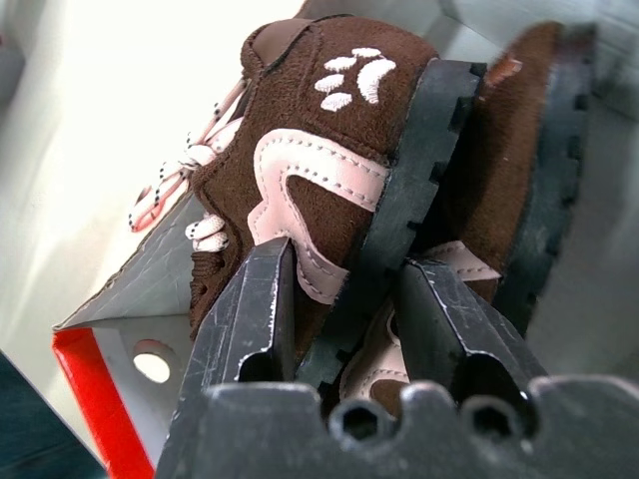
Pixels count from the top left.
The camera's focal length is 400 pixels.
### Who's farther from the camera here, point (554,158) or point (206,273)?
point (206,273)

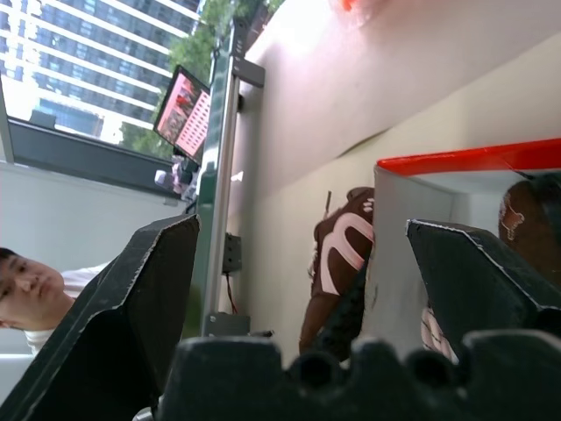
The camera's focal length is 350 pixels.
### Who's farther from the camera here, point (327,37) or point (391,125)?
point (327,37)

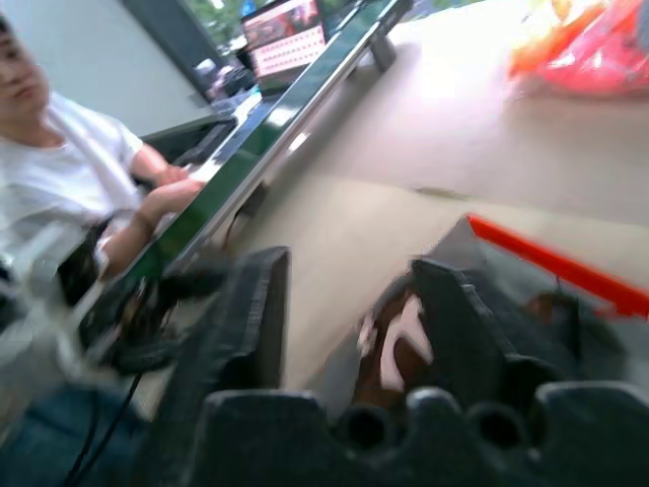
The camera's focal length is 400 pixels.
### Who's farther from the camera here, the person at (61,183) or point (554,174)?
the person at (61,183)

